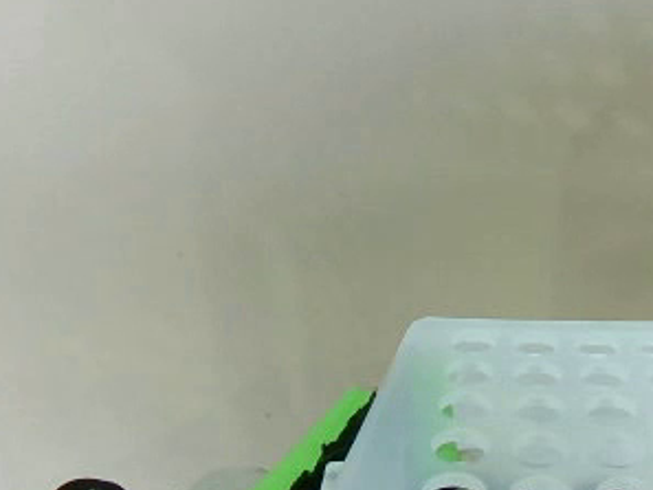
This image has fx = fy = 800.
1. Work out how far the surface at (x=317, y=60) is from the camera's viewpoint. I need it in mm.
~180 millimeters
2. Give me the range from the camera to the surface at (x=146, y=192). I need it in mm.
~209 millimeters
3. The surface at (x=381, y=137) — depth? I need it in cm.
~18.1 centimeters
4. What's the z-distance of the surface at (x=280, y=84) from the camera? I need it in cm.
~18.5 centimeters
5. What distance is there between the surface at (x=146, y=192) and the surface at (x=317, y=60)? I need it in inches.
~2.4 inches
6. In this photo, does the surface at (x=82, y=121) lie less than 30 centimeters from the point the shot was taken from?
yep
